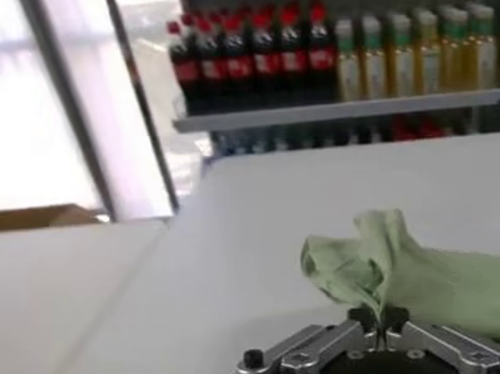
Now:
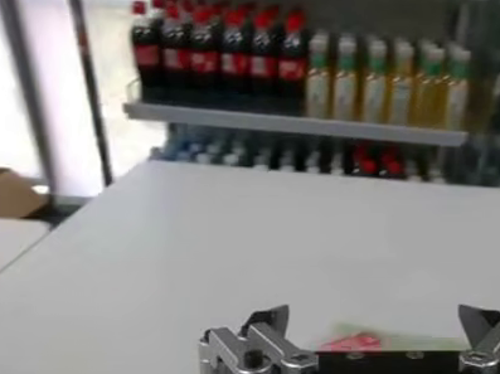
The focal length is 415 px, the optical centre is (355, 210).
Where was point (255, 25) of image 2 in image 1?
[281, 23]
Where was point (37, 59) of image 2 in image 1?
[81, 97]
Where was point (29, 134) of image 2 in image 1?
[85, 168]
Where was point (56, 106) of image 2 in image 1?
[104, 138]
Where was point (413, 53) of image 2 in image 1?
[437, 20]
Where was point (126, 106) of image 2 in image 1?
[175, 122]
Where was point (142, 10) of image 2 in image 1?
[177, 29]
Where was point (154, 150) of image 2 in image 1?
[204, 159]
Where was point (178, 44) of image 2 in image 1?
[214, 55]
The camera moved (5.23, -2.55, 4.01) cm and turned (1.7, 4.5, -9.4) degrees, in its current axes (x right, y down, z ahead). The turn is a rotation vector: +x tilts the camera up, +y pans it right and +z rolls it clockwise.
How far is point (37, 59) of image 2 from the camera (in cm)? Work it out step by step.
In image 1: (81, 97)
Lens distortion: too large to triangulate
Depth by eye ~ 157.5 cm
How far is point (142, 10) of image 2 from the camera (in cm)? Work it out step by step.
In image 1: (177, 29)
Lens distortion: small
Without the rotation = (177, 29) rotated by (-1.7, -4.5, 9.4) degrees = (172, 8)
Shift in x = 172 - 142 = 30 px
Pixels from centre = 172 - 355 = -183 px
Depth = (focal length * move right - pixels from centre * move ahead) / shift = (415 * 5.23 - (-183) * 4.01) / 30 = (2170.45 - (-733.83)) / 30 = 2904.28 / 30 = 96.8 cm
